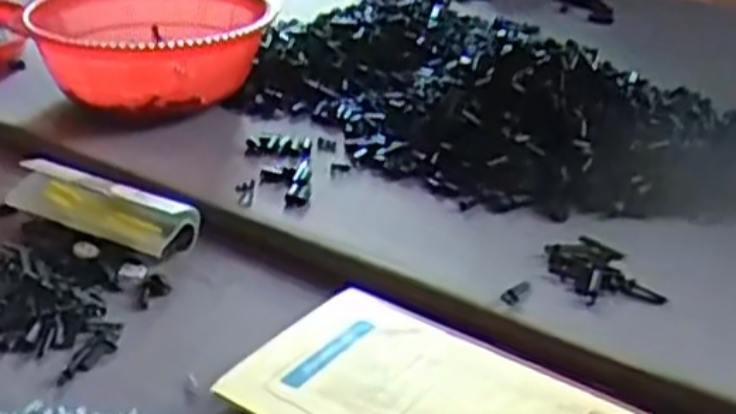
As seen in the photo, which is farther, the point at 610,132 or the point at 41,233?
the point at 610,132

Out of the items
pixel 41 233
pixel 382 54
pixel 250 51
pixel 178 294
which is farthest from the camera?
pixel 382 54

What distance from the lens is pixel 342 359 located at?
22.46 inches

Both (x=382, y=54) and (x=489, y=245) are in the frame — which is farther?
(x=382, y=54)

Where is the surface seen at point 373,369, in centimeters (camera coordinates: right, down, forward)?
(0.3, 9.7, 56.1)

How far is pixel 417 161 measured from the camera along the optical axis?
31.60 inches

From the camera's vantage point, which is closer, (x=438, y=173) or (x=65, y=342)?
(x=65, y=342)

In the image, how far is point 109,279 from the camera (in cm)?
66.2

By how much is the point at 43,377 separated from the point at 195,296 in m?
0.129

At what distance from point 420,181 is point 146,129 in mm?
256

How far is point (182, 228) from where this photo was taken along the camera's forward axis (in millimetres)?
701

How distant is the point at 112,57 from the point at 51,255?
246mm

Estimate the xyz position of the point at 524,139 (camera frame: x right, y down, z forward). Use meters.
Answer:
(0.130, -0.056, 0.795)

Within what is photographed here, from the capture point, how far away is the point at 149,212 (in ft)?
2.345

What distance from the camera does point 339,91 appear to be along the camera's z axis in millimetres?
949

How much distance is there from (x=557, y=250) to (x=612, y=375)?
0.127 m

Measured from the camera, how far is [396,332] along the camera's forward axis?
598mm

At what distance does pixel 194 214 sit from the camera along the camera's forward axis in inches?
27.57

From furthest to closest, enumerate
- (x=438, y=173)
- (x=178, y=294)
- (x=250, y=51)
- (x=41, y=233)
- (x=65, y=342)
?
(x=250, y=51), (x=438, y=173), (x=41, y=233), (x=178, y=294), (x=65, y=342)

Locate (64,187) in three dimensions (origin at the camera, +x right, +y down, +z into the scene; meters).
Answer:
(-0.242, -0.016, 0.742)

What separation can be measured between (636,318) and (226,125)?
437 mm

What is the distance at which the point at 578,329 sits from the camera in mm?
611

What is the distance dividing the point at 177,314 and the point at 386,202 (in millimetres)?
191
